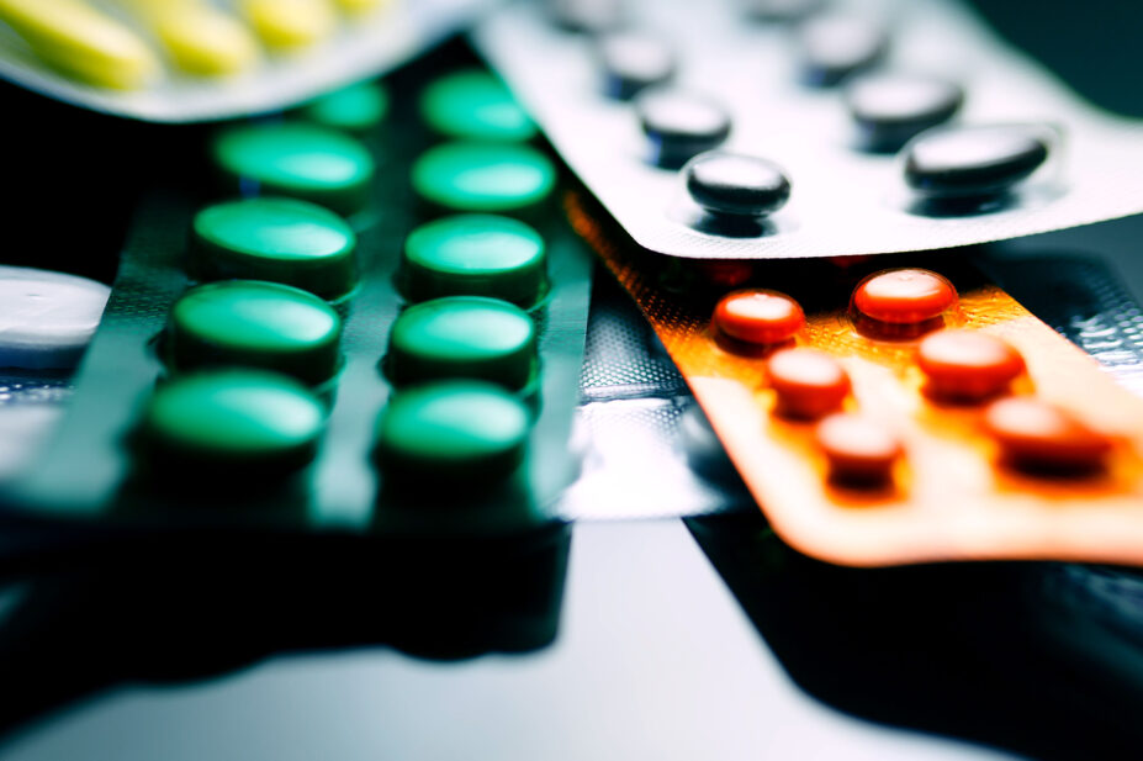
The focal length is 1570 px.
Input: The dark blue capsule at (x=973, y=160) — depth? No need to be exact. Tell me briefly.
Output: About 12 cm from the camera.
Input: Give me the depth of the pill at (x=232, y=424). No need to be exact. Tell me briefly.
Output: Approximately 10 cm.
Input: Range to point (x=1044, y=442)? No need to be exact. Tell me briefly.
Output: I'd estimate 10 cm.
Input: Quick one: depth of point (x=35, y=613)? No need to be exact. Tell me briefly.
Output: Estimated at 10 cm.
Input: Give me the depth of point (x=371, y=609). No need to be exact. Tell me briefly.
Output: That's 10 cm.
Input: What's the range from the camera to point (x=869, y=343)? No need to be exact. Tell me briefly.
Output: About 12 cm from the camera.
